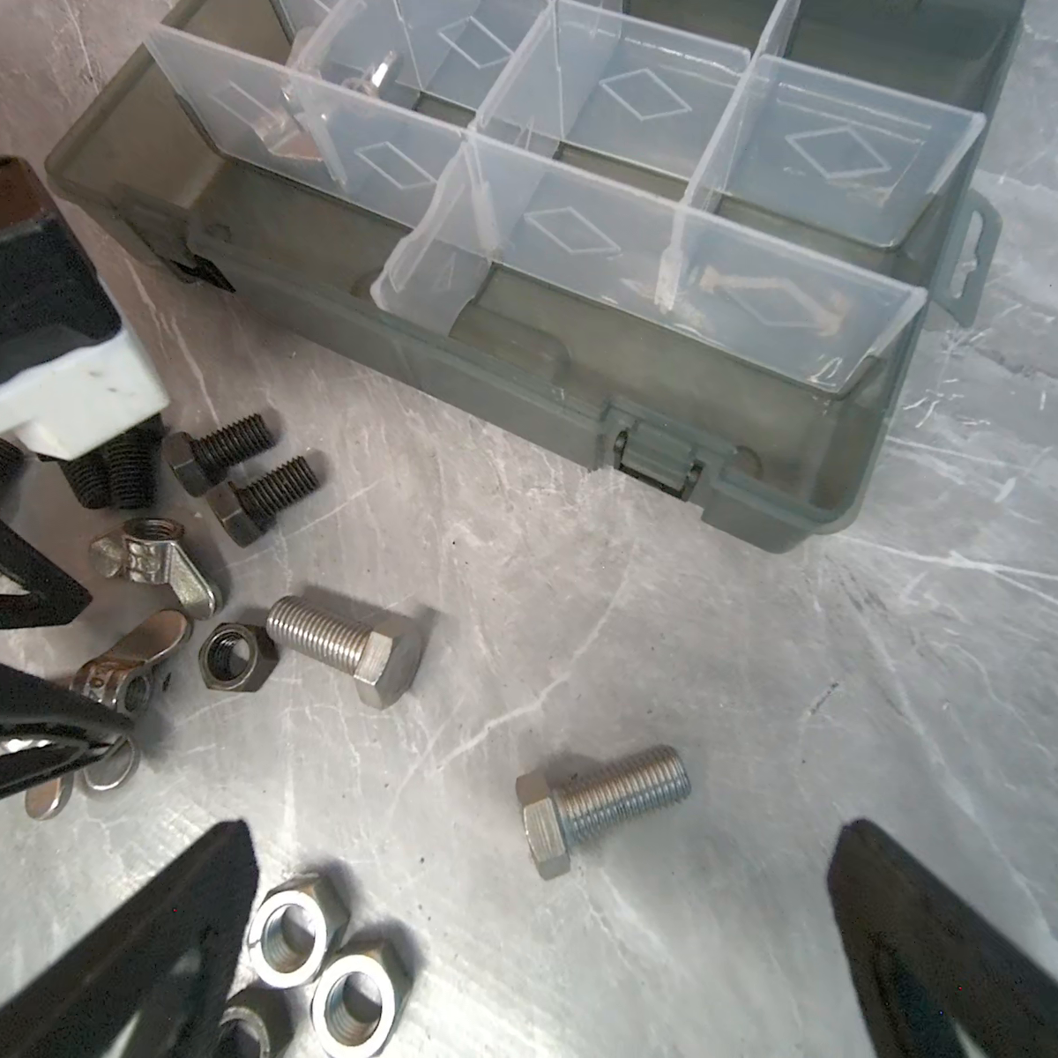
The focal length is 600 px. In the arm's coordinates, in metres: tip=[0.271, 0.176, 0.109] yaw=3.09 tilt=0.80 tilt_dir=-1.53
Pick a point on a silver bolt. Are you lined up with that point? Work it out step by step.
Silver bolt: pixel (639, 784)
Where the gripper would land if it went straight down: (560, 797)
Error right in the picture ~ 0.023 m
Error up in the picture ~ 0.003 m
Picture right, in the arm's axes = (cos(yaw), sin(yaw)) = (cos(3.09), sin(3.09)) = (-0.999, 0.052)
Picture up, in the arm's axes = (-sin(yaw), cos(yaw)) = (-0.052, -0.999)
Move = error right * picture right + error up * picture up = 0.023 * (-0.999, 0.052) + 0.003 * (-0.052, -0.999) = (-0.023, -0.002) m
Goal = tip + move = (0.271, 0.176) + (-0.023, -0.002) = (0.248, 0.174) m
Distance to move = sqrt((-0.023)**2 + (-0.002)**2) = 0.023 m
Lined up (within 0.02 m)? 0.023 >= 0.02, so no
